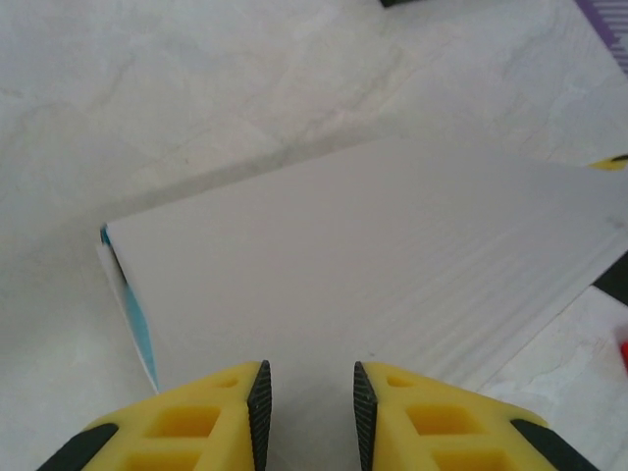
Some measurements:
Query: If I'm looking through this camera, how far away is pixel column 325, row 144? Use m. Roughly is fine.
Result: 0.27 meters.
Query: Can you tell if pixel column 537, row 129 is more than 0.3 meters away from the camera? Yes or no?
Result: Yes.
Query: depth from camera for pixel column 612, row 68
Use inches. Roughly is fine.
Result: 18 inches.
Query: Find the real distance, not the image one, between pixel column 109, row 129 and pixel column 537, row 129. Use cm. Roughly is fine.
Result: 37 centimeters.
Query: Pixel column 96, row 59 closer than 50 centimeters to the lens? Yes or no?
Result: Yes.
